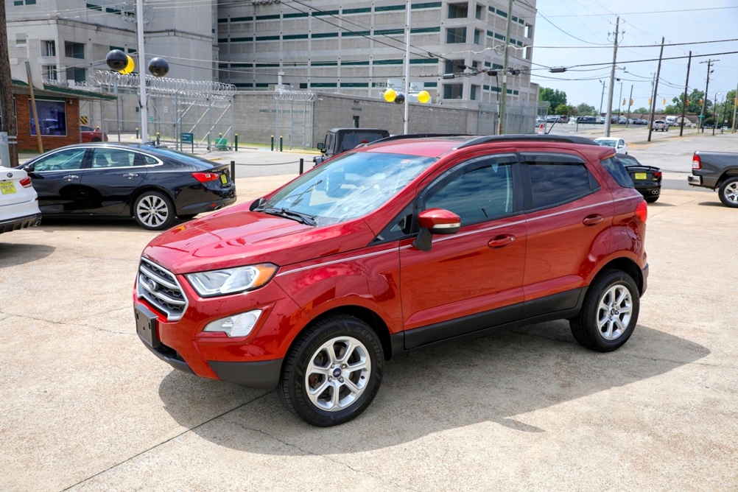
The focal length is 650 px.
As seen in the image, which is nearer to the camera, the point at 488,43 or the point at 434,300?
the point at 434,300

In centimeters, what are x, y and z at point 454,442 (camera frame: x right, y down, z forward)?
(51, 117, 387)

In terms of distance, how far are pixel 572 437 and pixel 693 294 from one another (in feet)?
14.4

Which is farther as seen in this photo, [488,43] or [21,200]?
[488,43]

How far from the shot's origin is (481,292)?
4.61 m

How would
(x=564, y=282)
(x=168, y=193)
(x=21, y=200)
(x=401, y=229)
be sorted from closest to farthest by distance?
(x=401, y=229), (x=564, y=282), (x=21, y=200), (x=168, y=193)

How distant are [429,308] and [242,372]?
1.32m

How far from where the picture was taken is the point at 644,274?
5562 mm

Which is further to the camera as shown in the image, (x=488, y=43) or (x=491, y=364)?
(x=488, y=43)

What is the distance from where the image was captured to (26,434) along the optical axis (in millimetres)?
3883

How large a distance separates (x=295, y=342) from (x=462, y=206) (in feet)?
5.06

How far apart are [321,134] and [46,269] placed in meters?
41.3

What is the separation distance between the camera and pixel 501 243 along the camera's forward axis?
15.2 ft

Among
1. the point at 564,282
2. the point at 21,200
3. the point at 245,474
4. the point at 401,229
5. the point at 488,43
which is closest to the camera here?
the point at 245,474

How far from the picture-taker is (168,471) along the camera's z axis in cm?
350

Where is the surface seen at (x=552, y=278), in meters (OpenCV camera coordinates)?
(1.41, 0.25, 5.00)

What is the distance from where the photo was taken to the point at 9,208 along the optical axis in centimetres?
833

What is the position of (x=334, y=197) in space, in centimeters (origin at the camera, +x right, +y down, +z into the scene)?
(-25, -35, 466)

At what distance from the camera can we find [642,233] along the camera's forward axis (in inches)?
218

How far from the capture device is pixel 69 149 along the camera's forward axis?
1080cm

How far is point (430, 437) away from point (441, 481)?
49cm

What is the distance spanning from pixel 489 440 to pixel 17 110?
31032 millimetres

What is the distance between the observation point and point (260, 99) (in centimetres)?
4891
